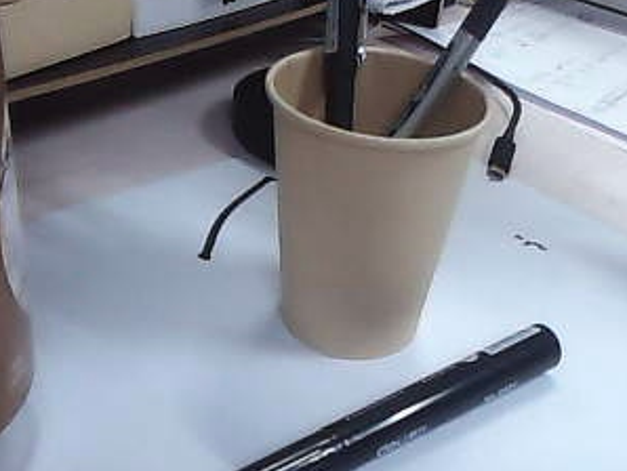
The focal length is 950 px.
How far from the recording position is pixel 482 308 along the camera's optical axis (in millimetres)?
380

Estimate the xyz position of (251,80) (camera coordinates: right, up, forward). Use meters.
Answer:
(-0.032, 0.079, 0.505)

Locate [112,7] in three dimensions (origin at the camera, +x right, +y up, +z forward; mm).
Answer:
(-90, 103, 451)

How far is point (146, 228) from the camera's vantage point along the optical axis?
0.41m

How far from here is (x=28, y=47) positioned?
418 millimetres

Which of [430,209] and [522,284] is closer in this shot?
[430,209]

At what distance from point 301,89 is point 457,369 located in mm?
108

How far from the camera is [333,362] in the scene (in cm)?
34.2

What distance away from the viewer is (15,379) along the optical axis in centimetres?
26.1

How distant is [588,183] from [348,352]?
0.671ft

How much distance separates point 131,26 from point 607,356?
0.27 meters

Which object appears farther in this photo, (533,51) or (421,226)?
(533,51)

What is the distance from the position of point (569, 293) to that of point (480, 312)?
4.4 cm

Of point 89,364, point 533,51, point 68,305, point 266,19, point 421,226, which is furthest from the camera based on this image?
point 533,51

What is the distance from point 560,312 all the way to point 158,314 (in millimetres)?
161

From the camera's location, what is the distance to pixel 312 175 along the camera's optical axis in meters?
0.30

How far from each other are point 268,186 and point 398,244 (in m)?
0.15

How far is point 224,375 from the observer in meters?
0.33

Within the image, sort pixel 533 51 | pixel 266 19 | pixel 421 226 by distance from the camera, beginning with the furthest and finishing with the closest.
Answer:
pixel 533 51
pixel 266 19
pixel 421 226

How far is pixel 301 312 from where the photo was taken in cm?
34.3

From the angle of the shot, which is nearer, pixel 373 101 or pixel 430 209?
pixel 430 209

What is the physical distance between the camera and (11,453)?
10.58 inches

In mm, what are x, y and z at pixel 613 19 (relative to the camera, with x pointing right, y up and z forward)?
(224, 161, 715)
